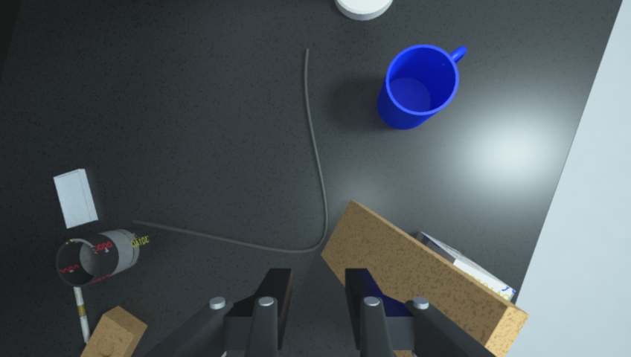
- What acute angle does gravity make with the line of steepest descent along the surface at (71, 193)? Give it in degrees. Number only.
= 90
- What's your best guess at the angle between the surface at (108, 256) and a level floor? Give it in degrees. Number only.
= 90
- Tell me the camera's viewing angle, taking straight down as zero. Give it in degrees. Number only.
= 7
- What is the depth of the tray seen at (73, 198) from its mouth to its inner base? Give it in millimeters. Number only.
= 8
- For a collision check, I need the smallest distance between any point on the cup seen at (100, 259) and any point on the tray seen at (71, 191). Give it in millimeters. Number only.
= 43
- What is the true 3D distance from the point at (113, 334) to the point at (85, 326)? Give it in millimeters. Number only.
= 74
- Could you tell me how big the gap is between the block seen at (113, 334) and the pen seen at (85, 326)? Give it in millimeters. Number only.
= 8
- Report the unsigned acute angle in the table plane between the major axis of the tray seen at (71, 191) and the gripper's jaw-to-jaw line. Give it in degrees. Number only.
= 74
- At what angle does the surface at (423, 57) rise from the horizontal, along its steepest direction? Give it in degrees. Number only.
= 90
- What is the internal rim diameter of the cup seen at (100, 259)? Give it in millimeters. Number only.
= 56
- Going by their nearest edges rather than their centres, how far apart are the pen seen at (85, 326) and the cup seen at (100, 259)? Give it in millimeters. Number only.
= 79
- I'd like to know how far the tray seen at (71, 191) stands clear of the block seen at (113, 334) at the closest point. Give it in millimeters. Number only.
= 143
